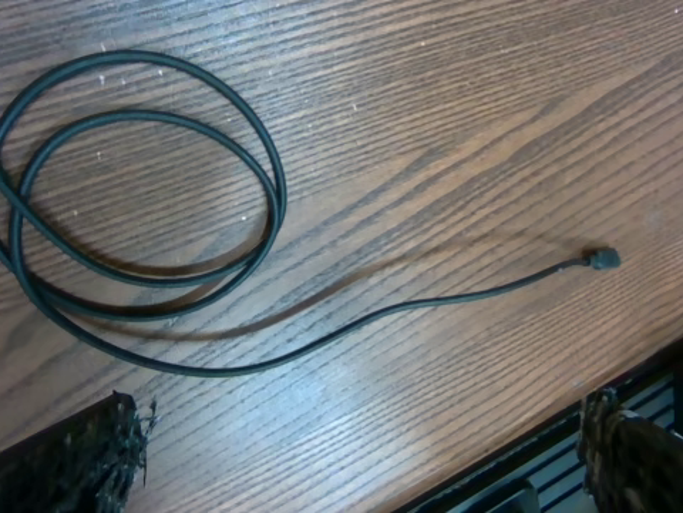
Operator: From the camera, how far is pixel <160, 251>, in inches?
Robot: 7.8 in.
Operator: Give the depth of pixel <596, 93> relative to the camera. Give it in inches.
Robot: Depth: 9.5 in.
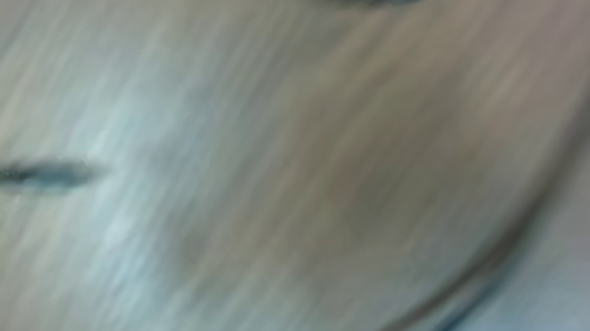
Operator: From the camera, how far is pixel <537, 191>, in inches?
Robot: 9.9 in.
Operator: Give the depth of pixel <471, 217> relative to the camera. Give it in inches.
Robot: Depth: 9.9 in.
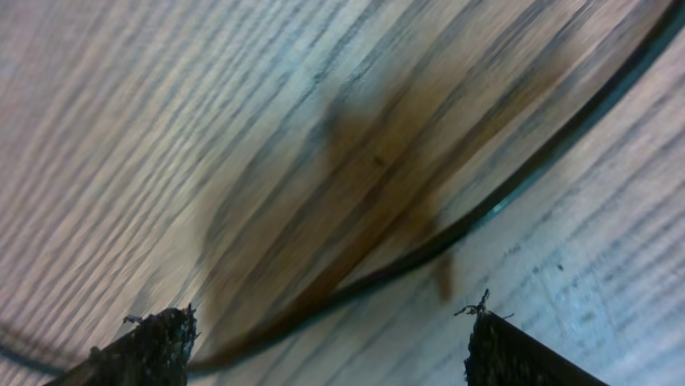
Operator: From the camera, how far is pixel <468, 225>, in inches?
Robot: 4.1 in.
Operator: Give the depth of pixel <242, 367> relative to the camera. Give it in inches.
Robot: Depth: 4.8 in.
